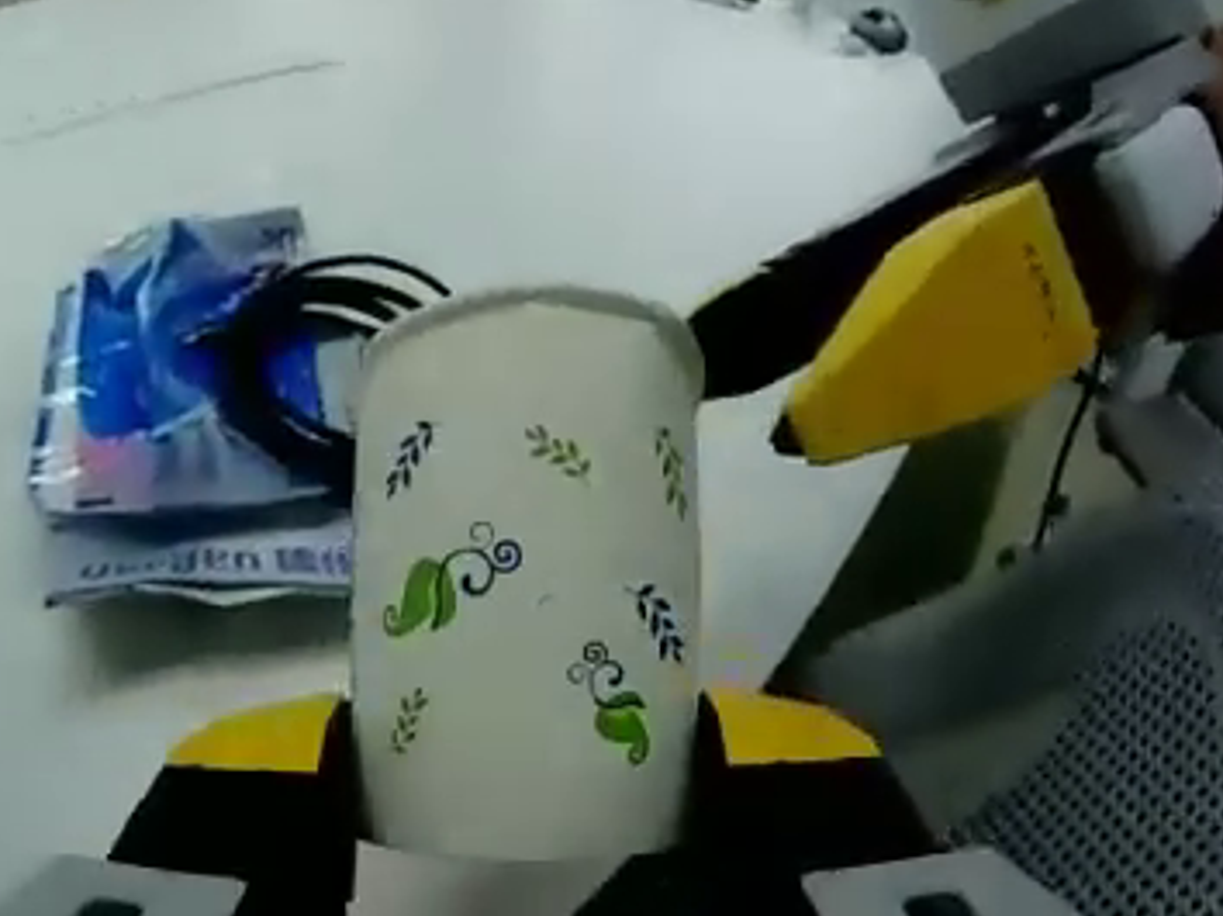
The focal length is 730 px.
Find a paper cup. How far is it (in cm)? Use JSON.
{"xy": [523, 554], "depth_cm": 9.4}
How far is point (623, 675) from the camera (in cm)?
9.0
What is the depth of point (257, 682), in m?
0.194
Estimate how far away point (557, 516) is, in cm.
9.6
